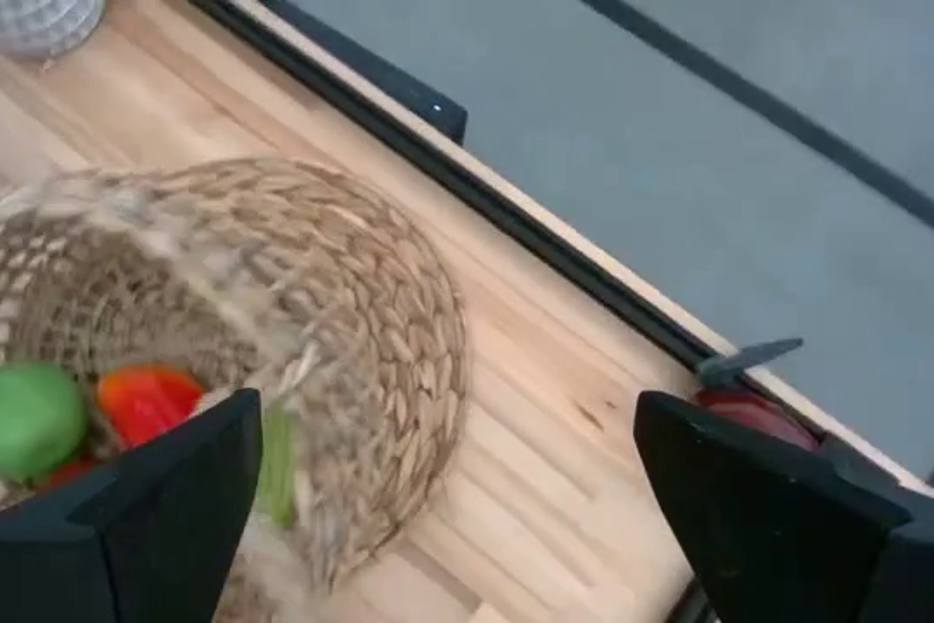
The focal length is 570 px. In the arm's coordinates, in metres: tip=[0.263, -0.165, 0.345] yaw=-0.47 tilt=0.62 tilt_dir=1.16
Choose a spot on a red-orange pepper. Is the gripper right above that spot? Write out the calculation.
Red-orange pepper: pixel (151, 395)
Where the gripper would land: (439, 452)
Gap right in the picture ≈ -0.197 m
Gap up in the picture ≈ 0.035 m
Picture right, in the arm's axes = (cos(yaw), sin(yaw)) = (cos(-0.47), sin(-0.47)) = (0.892, -0.453)
Picture up, in the arm's axes = (-sin(yaw), cos(yaw)) = (0.453, 0.892)
Move = gap right × picture right + gap up × picture up = -0.197 × (0.892, -0.453) + 0.035 × (0.453, 0.892) = (-0.160, 0.120) m
New position = tip + move = (0.263, -0.165) + (-0.160, 0.120) = (0.103, -0.045) m
Distance to move = √((-0.160)² + 0.120²) = 0.200 m
Lined up (within 0.02 m)? 0.200 ≥ 0.02, so no
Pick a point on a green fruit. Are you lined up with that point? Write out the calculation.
Green fruit: pixel (19, 416)
Where the gripper would land: (439, 452)
Gap right in the picture ≈ -0.277 m
Gap up in the picture ≈ 0.019 m
Picture right, in the arm's axes = (cos(yaw), sin(yaw)) = (cos(-0.47), sin(-0.47)) = (0.892, -0.453)
Picture up, in the arm's axes = (-sin(yaw), cos(yaw)) = (0.453, 0.892)
Move = gap right × picture right + gap up × picture up = -0.277 × (0.892, -0.453) + 0.019 × (0.453, 0.892) = (-0.238, 0.142) m
New position = tip + move = (0.263, -0.165) + (-0.238, 0.142) = (0.025, -0.023) m
Distance to move = √((-0.238)² + 0.142²) = 0.277 m
Lined up (within 0.02 m)? 0.277 ≥ 0.02, so no
